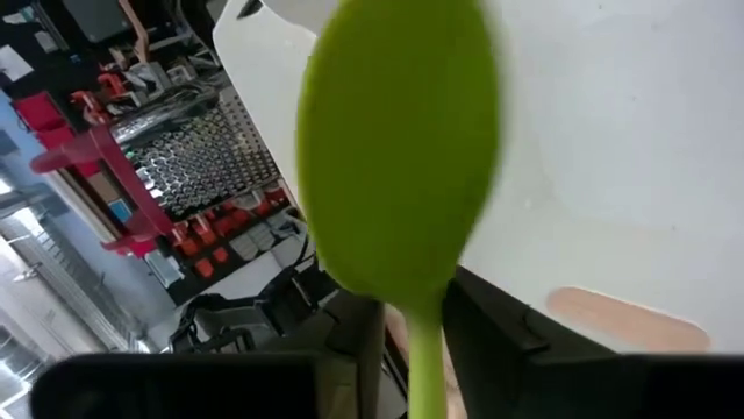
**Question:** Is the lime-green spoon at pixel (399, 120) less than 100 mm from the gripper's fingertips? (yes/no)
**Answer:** yes

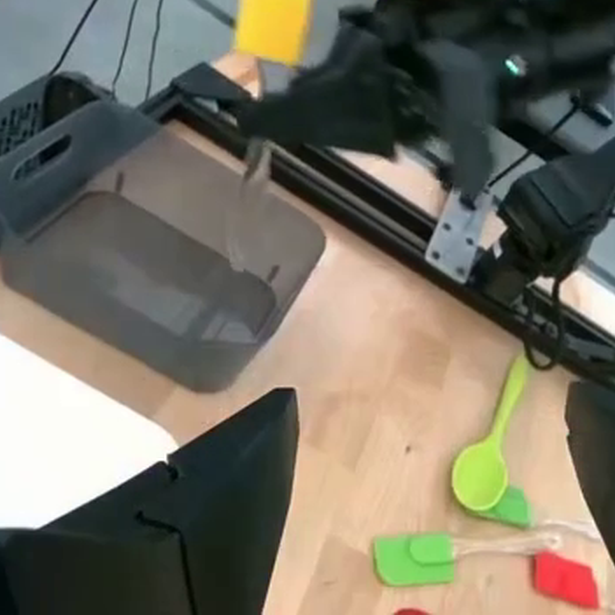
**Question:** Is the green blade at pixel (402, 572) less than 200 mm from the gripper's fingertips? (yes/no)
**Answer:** no

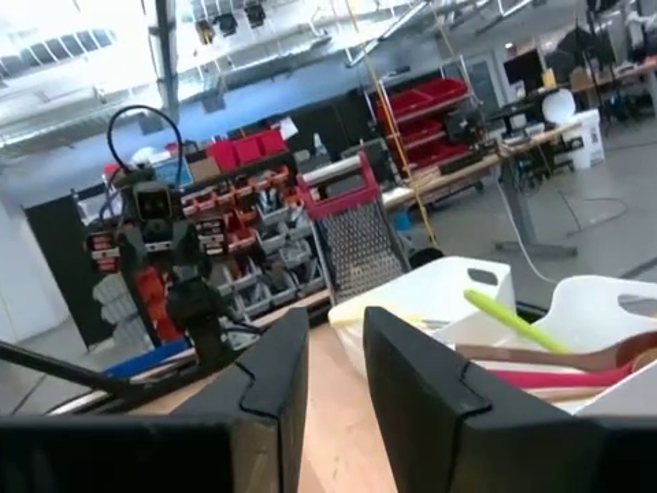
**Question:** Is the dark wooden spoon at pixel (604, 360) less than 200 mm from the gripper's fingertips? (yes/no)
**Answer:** no

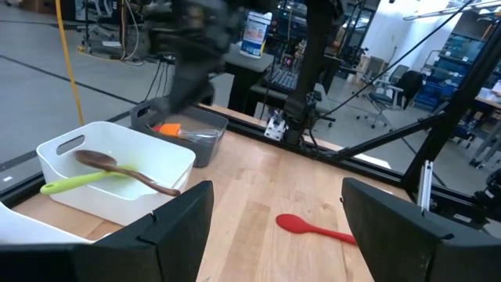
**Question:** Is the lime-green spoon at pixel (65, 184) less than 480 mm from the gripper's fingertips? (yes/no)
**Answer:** yes

